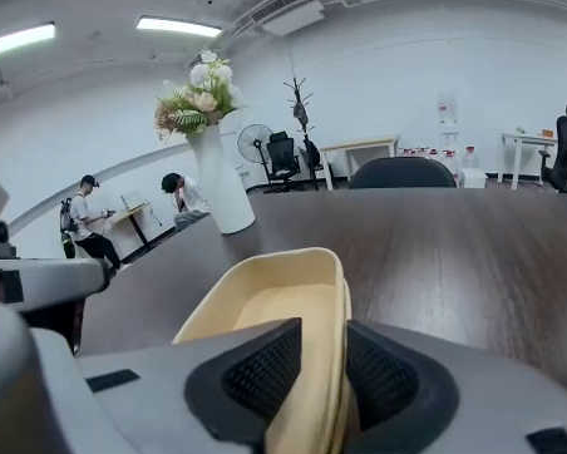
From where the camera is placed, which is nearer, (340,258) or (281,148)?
(340,258)

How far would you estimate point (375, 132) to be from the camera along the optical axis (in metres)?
2.439

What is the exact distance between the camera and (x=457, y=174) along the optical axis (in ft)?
5.292

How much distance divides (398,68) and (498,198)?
289.1 centimetres

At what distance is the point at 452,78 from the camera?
144.7 cm

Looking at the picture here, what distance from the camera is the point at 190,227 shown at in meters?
0.597

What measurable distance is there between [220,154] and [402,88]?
2.907m

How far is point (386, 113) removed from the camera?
2217 mm

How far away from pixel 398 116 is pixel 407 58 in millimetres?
846

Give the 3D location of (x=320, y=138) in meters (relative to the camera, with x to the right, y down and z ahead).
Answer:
(0.594, -1.529, 3.034)

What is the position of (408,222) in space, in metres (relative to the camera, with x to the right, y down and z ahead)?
(0.200, -0.007, 0.263)

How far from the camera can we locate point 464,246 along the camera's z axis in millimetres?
173

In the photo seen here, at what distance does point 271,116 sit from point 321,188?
1728 mm

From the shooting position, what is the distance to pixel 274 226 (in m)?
0.403

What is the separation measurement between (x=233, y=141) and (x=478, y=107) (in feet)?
14.399

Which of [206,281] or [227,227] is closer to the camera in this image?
[206,281]

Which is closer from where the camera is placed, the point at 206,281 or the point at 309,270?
the point at 309,270

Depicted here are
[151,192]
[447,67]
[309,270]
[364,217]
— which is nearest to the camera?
[309,270]

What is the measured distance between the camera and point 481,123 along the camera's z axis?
1441mm

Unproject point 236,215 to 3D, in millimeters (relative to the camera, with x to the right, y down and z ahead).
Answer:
(-105, -26, 425)

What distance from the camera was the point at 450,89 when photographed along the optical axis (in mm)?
1524

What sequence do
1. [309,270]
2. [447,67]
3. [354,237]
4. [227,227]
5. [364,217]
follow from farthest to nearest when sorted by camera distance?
[447,67] > [227,227] > [364,217] > [354,237] > [309,270]

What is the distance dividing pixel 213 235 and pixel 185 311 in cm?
24.4
